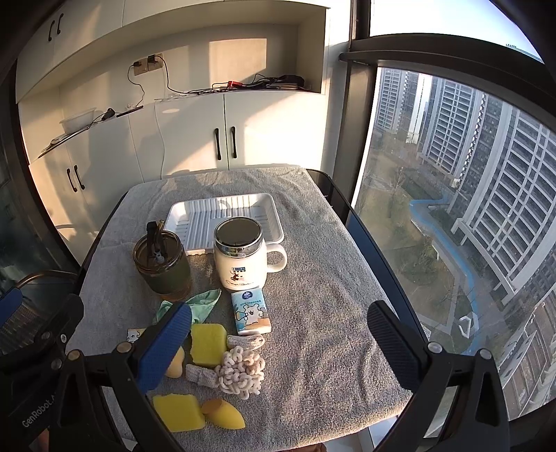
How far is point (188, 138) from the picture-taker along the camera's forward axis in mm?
685

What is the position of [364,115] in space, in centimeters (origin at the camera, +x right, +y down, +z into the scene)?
(32.4, -48.0, 66.2)

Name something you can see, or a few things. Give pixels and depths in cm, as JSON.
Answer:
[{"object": "cream loopy scrubber", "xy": [240, 374], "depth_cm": 24.4}]

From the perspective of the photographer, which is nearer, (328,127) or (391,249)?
(328,127)

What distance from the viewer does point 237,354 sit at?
0.258m

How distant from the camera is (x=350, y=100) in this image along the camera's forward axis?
62.5cm

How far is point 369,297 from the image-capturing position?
370 millimetres

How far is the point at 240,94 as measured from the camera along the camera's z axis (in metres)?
0.618

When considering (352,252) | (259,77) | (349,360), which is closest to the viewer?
(349,360)

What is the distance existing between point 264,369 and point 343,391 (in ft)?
0.405

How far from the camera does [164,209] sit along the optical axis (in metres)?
0.560

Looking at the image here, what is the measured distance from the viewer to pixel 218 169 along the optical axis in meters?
0.805

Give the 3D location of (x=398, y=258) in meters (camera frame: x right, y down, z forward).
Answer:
(0.582, 0.084, 0.916)

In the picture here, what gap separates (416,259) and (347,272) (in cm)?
60.9

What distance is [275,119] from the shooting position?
0.708 m

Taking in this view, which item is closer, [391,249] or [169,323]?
[169,323]

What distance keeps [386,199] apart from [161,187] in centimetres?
100.1

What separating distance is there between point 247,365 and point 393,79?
3.720 feet
